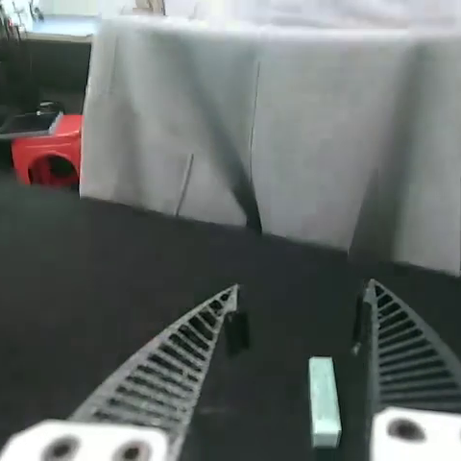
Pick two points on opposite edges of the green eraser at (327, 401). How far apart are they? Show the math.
Actual span ~ 1.9 cm
Edge pixels: (309, 403), (338, 401)
Apparent span = sqrt((338 - 309)**2 + (403 - 401)**2) = 29 px
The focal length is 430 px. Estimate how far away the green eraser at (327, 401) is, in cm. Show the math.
Distance = focal length * actual span / apparent span = 430 * 1.9 / 29 = 28.2 cm
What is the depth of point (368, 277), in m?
0.412
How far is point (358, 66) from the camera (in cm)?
43.6
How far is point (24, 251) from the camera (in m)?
0.452
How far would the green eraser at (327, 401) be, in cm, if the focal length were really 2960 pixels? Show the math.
Distance = focal length * actual span / apparent span = 2960 * 1.9 / 29 = 193.9 cm
